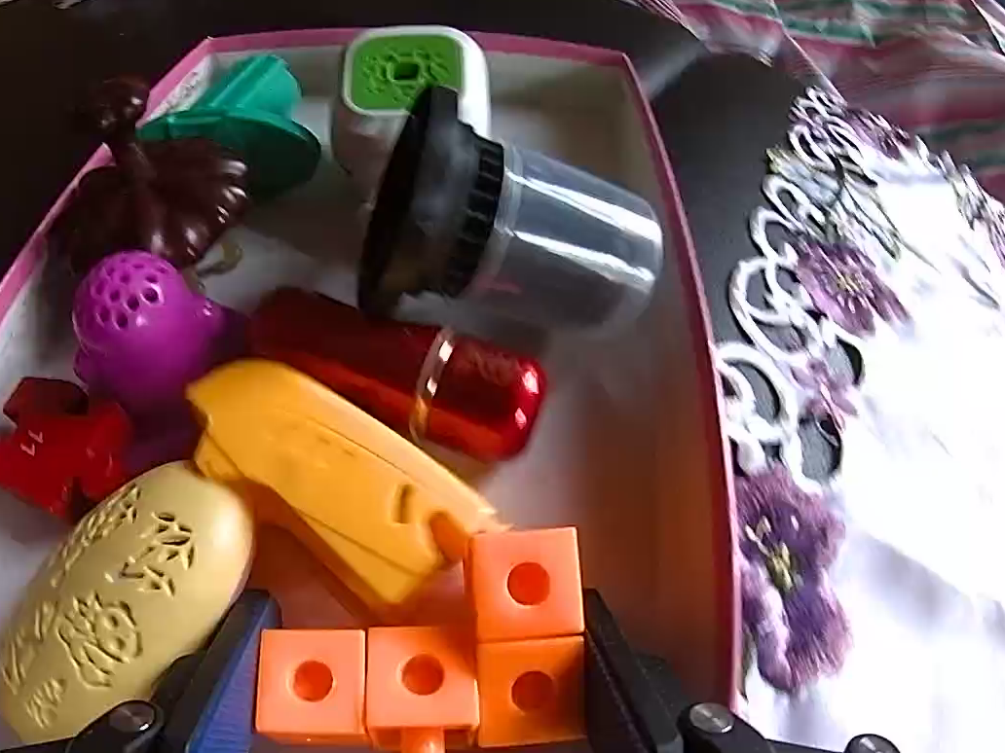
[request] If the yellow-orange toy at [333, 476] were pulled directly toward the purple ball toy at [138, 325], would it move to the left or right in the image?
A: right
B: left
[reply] B: left
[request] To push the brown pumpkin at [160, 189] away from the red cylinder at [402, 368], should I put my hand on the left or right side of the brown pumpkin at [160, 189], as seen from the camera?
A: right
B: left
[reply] A: right
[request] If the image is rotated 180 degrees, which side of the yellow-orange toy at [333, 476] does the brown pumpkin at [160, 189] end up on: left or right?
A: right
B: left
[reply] A: right
